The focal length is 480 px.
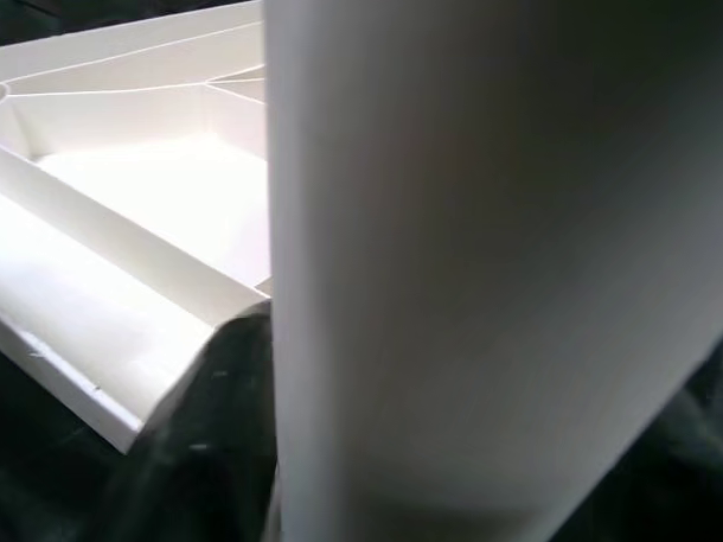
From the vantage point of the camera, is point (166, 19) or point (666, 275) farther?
point (166, 19)

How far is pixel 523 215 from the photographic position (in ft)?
0.155

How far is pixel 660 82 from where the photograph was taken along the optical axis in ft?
0.138

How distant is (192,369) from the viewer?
67mm

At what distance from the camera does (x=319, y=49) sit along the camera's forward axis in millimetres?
47

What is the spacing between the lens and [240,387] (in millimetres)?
63

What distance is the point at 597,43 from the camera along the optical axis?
4.0 cm

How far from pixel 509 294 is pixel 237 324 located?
4.3 centimetres

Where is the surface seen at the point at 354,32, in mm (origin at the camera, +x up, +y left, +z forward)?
(22, 1, 44)

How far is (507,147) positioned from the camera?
4.4 centimetres

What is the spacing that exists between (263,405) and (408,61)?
44 millimetres

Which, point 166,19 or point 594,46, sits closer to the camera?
point 594,46

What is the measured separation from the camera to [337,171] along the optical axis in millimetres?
51

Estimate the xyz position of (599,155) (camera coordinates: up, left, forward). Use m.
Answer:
(0.011, -0.023, 0.045)

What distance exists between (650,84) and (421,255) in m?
0.026

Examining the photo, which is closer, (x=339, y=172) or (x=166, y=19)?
(x=339, y=172)

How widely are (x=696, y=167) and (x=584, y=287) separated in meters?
0.016

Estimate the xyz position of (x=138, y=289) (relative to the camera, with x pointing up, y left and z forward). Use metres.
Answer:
(-0.006, 0.071, 0.153)

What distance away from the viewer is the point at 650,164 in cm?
4.6

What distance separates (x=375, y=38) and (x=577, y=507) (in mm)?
62

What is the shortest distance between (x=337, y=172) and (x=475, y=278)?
19mm
